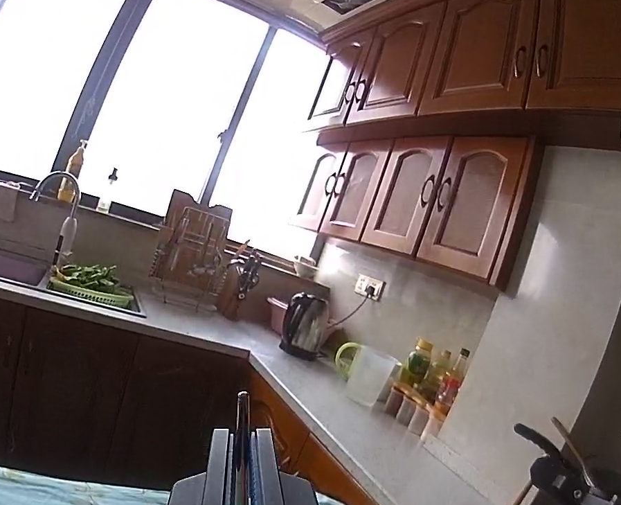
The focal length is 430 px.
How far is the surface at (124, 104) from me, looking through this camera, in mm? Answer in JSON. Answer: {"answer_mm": 1675}
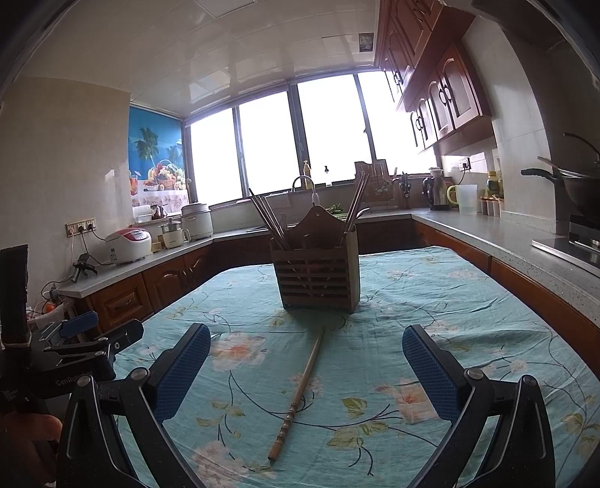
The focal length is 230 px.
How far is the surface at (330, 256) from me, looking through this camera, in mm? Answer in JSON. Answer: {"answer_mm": 355}
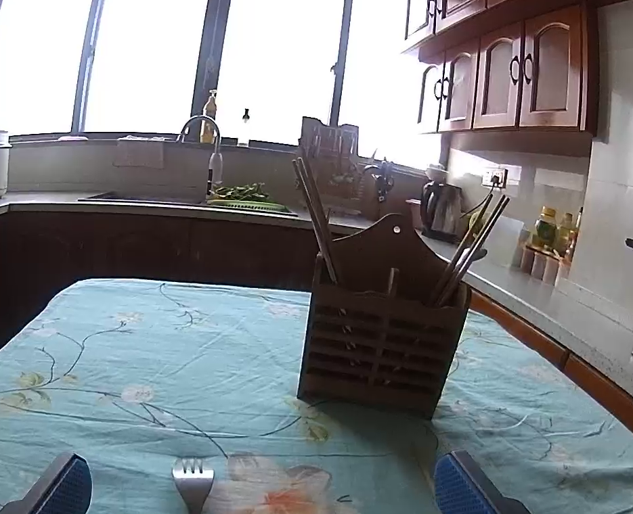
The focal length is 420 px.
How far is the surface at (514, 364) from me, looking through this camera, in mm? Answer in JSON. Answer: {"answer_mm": 507}
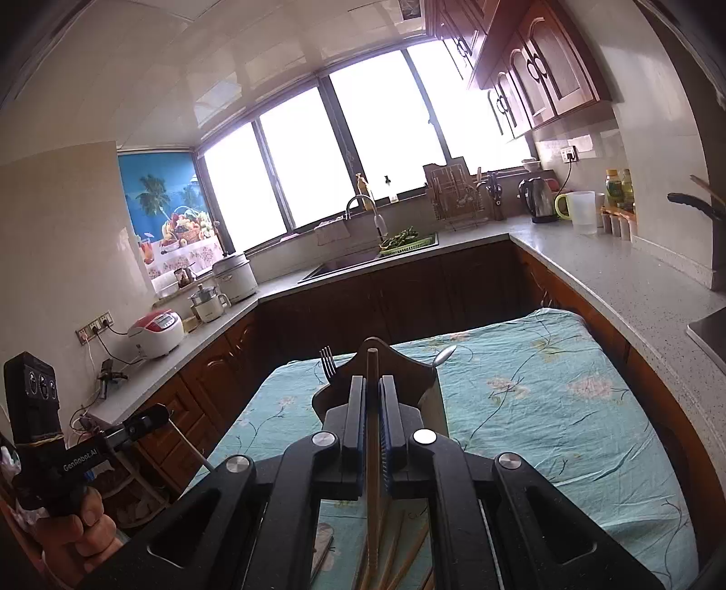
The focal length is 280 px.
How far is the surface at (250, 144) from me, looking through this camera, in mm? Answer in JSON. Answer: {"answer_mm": 1736}
